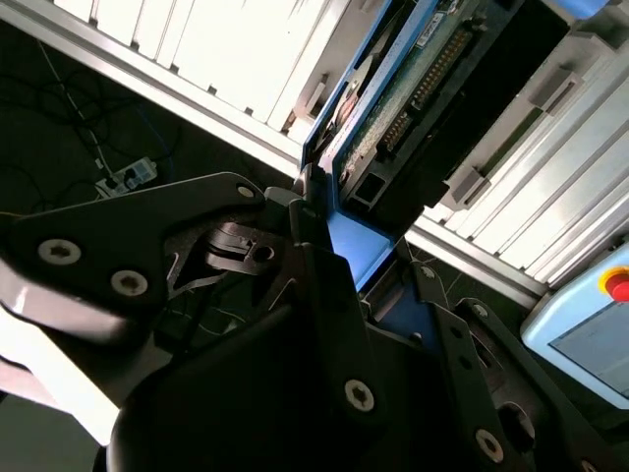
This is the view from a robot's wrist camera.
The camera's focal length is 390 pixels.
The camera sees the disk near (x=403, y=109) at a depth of 4.6 inches.
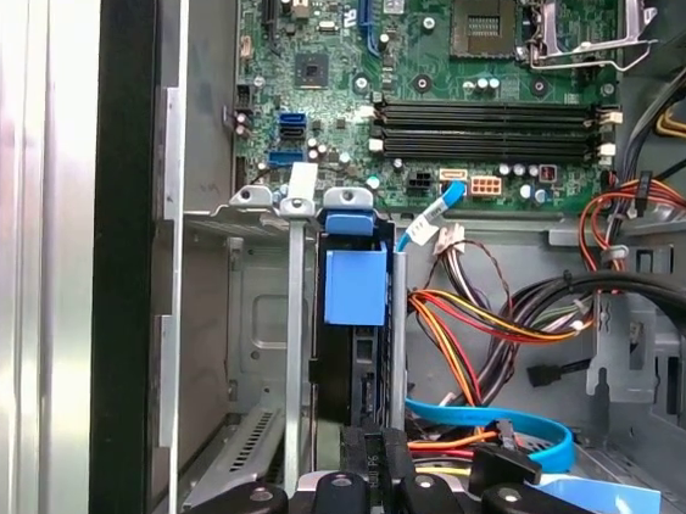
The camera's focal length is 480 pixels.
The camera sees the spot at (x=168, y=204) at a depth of 6.4 inches.
